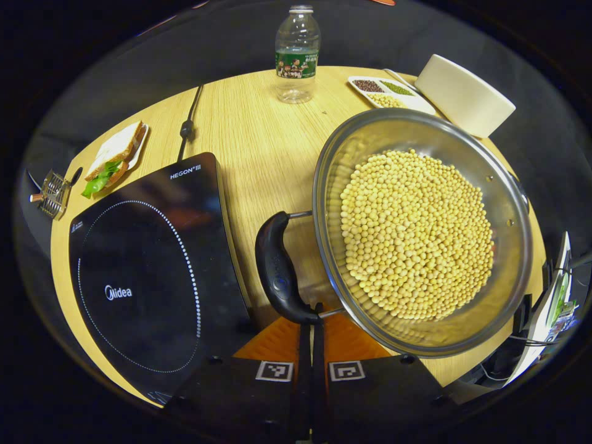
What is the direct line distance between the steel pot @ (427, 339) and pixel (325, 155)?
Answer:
About 17.6 cm.
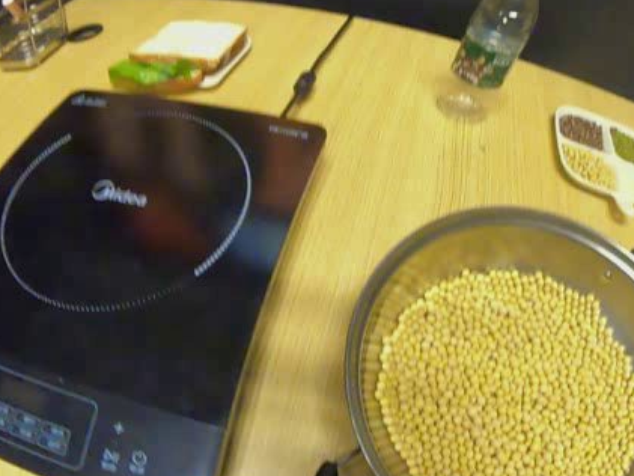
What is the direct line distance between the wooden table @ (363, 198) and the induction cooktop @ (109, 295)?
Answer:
About 20.8 cm.
